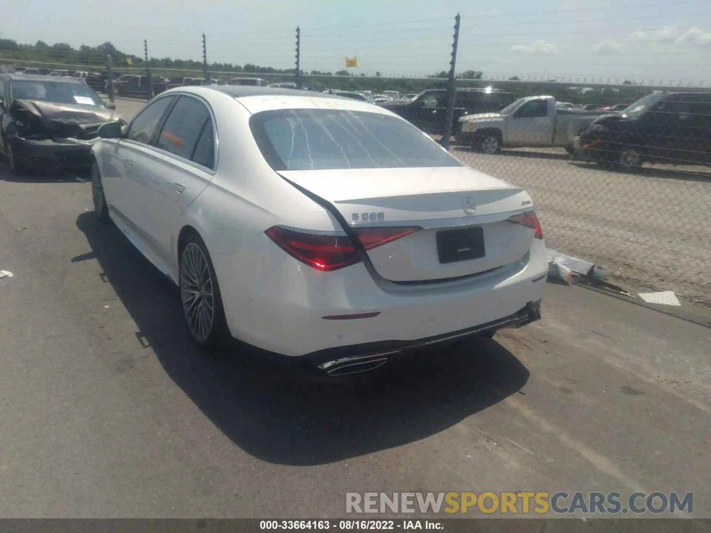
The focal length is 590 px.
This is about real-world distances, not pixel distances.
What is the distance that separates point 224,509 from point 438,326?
53.8 inches

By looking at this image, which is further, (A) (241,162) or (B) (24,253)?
(B) (24,253)

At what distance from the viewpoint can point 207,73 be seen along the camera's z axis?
13.0 meters

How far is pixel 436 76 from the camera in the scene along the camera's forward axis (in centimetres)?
841

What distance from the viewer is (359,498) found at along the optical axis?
262cm

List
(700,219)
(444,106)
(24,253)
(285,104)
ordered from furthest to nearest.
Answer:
(444,106) → (700,219) → (24,253) → (285,104)

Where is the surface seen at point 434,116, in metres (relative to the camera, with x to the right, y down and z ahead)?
(1.61, -3.05, 11.95)

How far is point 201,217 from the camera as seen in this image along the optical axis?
356cm

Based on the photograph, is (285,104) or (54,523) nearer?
(54,523)

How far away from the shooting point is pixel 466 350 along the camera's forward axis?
406 cm

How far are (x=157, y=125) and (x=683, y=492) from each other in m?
4.42

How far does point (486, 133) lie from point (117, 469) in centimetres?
1458

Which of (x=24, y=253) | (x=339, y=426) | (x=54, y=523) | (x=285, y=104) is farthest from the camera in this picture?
(x=24, y=253)

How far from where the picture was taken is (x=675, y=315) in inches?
193

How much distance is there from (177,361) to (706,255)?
19.0ft

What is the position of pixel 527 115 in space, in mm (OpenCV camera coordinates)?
(5168, -4534, 17688)

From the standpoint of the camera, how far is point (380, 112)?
447 centimetres

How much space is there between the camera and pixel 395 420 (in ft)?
10.6

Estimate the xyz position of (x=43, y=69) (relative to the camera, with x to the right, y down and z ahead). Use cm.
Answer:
(-1678, -1059, 3162)

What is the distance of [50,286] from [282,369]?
8.14 feet

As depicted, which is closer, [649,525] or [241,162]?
[649,525]

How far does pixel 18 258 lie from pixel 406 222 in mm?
4342

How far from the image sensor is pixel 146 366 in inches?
144
